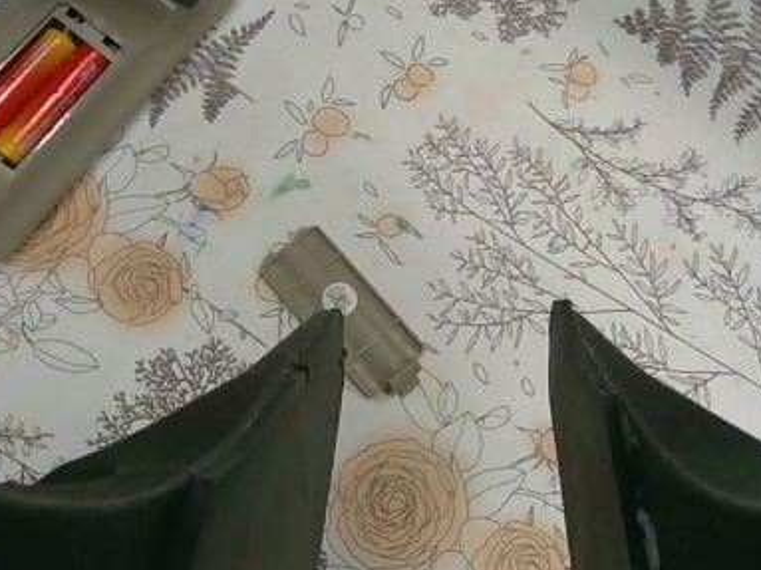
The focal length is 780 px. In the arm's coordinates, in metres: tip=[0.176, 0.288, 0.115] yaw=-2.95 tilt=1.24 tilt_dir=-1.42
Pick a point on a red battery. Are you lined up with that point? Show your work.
Red battery: at (58, 96)
Spot straight below the gripper: (418, 406)
Offset right in the picture ≈ -0.114 m
Offset up in the picture ≈ 0.089 m
Picture right, in the arm's axes = (cos(yaw), sin(yaw)) = (cos(-2.95), sin(-2.95)) = (-0.982, -0.190)
Picture up, in the arm's axes = (-sin(yaw), cos(yaw)) = (0.190, -0.982)
Move = offset right · picture right + offset up · picture up = -0.114 · (-0.982, -0.190) + 0.089 · (0.190, -0.982) = (0.129, -0.066) m
Goal = tip + move = (0.176, 0.288) + (0.129, -0.066) = (0.305, 0.222) m
Length of the move = √(0.129² + (-0.066)²) = 0.145 m
Lined up (within 0.02 m)? 0.145 ≥ 0.02, so no
